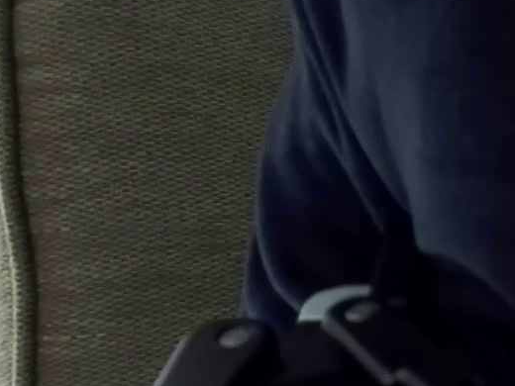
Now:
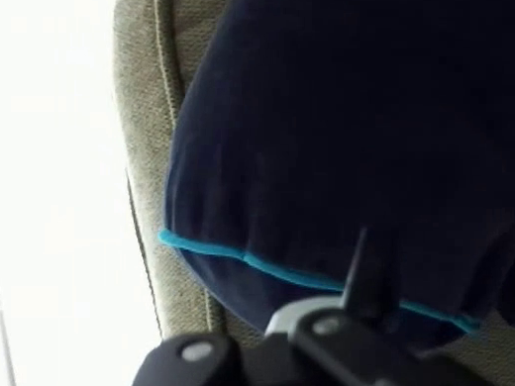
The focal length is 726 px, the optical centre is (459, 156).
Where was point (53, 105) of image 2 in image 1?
out of view
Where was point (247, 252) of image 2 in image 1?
moved
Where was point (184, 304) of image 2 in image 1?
out of view
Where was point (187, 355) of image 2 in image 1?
on the gripper
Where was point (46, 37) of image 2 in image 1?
out of view
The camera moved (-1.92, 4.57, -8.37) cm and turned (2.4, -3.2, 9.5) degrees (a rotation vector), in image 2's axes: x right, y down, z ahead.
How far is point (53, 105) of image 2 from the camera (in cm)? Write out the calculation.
Match in image 1: out of view, so can't triangulate
Estimated depth: about 57.4 cm
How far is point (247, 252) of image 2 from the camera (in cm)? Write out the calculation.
Match in image 1: it moved, so can't triangulate
Estimated depth: about 26.2 cm
